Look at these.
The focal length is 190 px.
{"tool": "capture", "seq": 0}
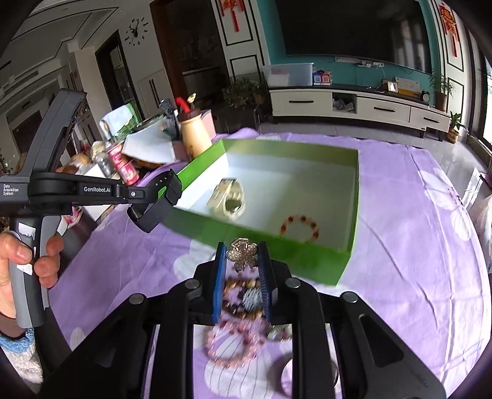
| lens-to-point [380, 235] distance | 217mm. |
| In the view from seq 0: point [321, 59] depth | 1408mm. |
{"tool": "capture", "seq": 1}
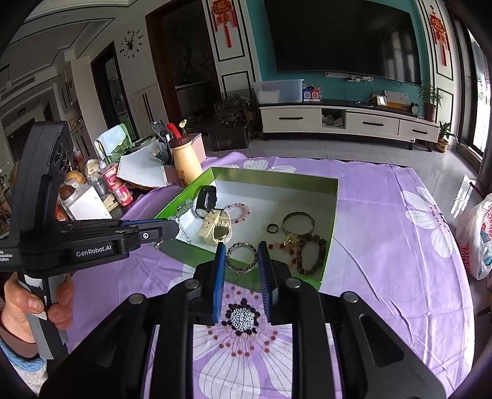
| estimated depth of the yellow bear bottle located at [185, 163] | 471mm. |
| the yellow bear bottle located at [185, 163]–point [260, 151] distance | 1358mm. |
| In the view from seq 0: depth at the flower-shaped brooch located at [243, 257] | 125mm. |
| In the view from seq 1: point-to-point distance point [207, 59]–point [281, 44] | 2261mm. |
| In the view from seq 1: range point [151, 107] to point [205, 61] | 1657mm. |
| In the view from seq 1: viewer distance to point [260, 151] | 1742mm. |
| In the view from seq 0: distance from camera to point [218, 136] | 609mm. |
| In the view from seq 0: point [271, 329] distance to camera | 164mm. |
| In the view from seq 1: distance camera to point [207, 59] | 2965mm. |
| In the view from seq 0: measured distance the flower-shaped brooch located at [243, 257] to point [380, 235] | 219mm. |
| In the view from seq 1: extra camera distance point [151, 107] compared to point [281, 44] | 959mm. |
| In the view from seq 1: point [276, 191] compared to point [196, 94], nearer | Point [276, 191]. |
